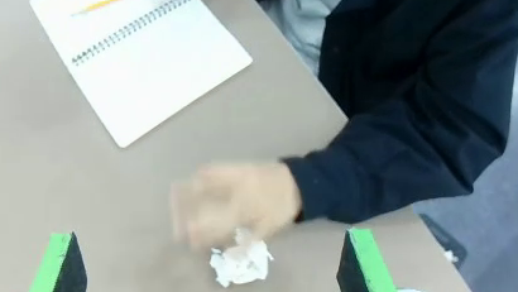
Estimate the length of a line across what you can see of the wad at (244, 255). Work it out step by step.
Actual size ≈ 6.9 cm
Opposite edges: (210, 263), (268, 251)
Size in pixels = √((268 - 210)² + (263 - 251)²) = 59 px
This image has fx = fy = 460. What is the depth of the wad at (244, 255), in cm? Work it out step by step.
Depth = focal length · actual size / size in pixels = 460 · 6.9 / 59 = 53.8 cm
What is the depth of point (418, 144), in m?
0.521
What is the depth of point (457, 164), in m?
0.517
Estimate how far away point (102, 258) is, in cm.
51.5
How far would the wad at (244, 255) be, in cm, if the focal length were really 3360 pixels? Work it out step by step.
Depth = focal length · actual size / size in pixels = 3360 · 6.9 / 59 = 392.9 cm
